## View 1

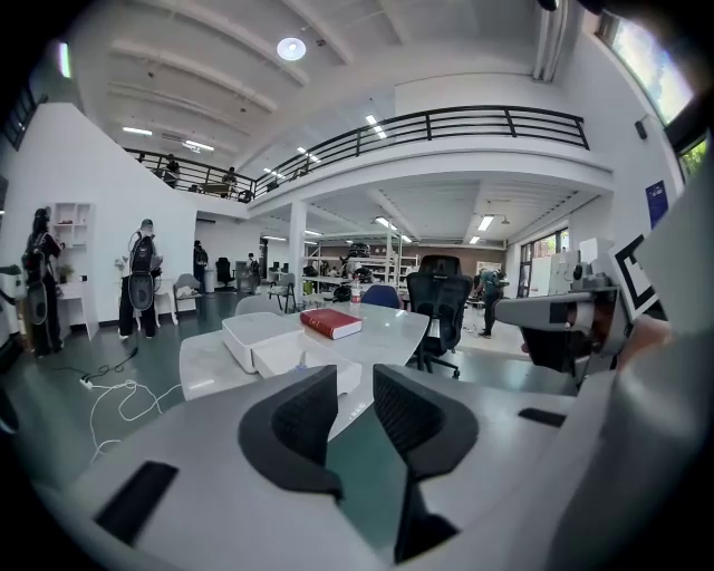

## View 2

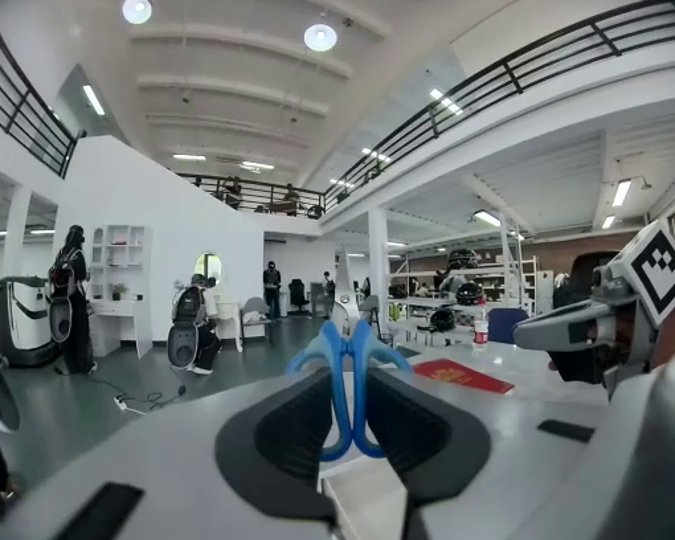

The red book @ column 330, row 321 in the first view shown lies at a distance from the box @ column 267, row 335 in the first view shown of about 0.31 m.
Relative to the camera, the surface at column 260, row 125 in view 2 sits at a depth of 4.84 m.
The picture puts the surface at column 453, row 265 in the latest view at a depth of 2.19 m.
